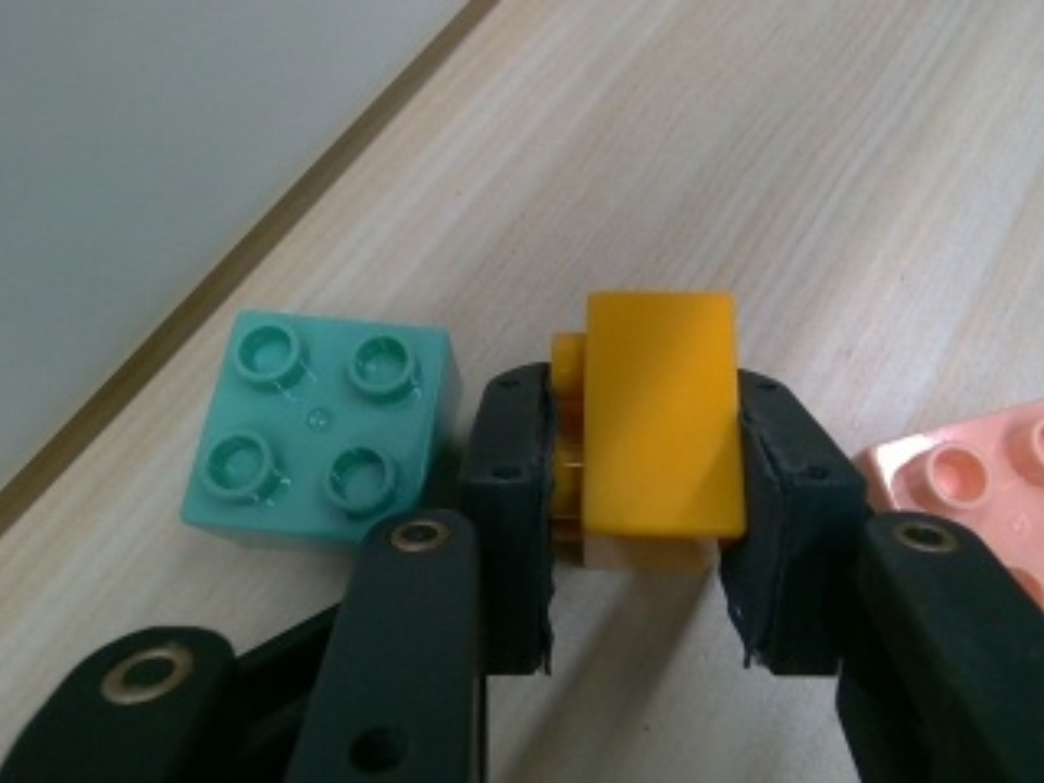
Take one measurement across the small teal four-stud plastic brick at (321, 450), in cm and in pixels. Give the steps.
True size ≈ 3.0 cm
Edge pixels: (313, 536), (333, 322)
Size in pixels = √((333 - 313)² + (536 - 322)²) = 215 px
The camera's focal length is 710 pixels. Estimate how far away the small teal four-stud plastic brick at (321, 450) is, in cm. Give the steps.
Depth = focal length × true size / size in pixels = 710 × 3.0 / 215 = 9.9 cm
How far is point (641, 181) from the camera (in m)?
0.136
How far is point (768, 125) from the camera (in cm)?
14.2
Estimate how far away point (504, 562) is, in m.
0.075
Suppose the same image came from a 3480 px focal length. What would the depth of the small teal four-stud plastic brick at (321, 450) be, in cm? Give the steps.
Depth = focal length × true size / size in pixels = 3480 × 3.0 / 215 = 48.6 cm
